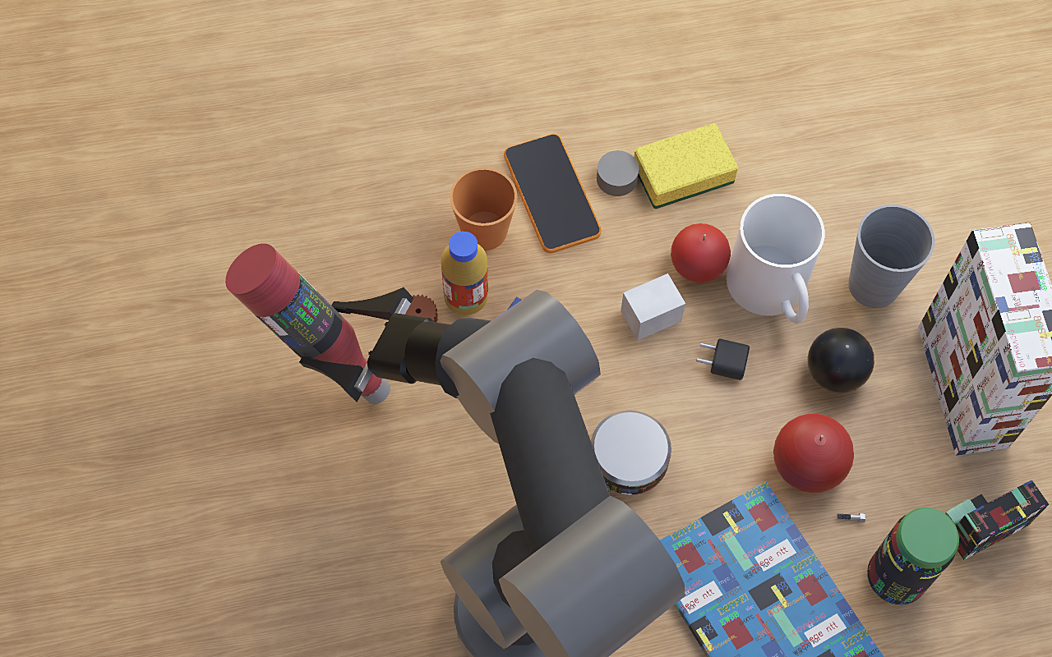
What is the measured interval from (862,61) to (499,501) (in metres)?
0.71

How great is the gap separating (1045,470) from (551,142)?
0.66 meters

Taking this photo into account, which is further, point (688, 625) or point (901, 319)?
point (901, 319)

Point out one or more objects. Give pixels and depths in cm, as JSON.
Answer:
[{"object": "cylinder", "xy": [617, 173], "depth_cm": 174.6}, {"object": "cup", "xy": [892, 248], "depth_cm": 168.9}]

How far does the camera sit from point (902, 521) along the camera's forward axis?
145.1 cm

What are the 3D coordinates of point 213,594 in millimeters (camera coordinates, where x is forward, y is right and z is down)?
(1552, -319, 272)

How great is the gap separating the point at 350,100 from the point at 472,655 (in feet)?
2.26

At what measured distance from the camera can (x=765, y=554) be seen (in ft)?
5.13

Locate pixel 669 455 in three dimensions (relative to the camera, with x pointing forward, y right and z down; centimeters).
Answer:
(158.8, 14.9, 13.2)

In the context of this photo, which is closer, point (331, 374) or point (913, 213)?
point (331, 374)

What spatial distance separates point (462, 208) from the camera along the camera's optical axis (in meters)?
1.72

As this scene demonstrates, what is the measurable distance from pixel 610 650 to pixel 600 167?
726mm

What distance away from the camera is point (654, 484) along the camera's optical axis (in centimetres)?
159.3

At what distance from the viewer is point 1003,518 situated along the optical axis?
1524 mm

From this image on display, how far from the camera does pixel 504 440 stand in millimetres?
1301

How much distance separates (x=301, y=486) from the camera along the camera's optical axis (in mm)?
1604

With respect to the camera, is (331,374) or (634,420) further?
(634,420)

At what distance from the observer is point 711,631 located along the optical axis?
1.53 metres
